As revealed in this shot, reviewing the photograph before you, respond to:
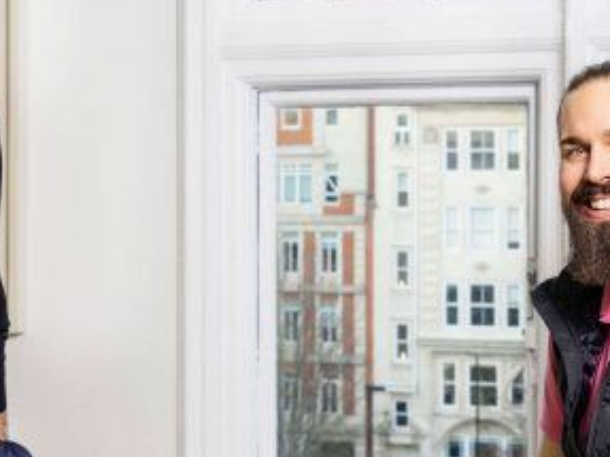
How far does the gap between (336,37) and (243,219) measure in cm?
38

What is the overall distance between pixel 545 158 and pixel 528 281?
235 millimetres

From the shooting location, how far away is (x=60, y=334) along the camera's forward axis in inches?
106

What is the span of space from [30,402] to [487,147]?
3.29ft

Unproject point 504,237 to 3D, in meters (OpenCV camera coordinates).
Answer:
(0.37, 0.02, 2.63)

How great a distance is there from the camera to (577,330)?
2034 mm

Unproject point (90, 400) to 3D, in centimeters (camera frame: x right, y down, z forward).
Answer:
(-41, 33, 268)

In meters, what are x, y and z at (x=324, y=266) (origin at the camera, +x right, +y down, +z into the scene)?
(0.04, 0.07, 2.71)

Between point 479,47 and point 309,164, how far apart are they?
40cm

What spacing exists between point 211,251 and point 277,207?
0.18m

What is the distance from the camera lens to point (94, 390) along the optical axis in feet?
8.80

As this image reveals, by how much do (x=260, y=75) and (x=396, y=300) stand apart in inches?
19.7

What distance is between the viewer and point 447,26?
100 inches

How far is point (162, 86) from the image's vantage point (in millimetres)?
2649

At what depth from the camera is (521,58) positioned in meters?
2.53

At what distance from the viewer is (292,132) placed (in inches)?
107

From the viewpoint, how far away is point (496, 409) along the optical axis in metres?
2.64

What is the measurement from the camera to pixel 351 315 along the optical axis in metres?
2.71
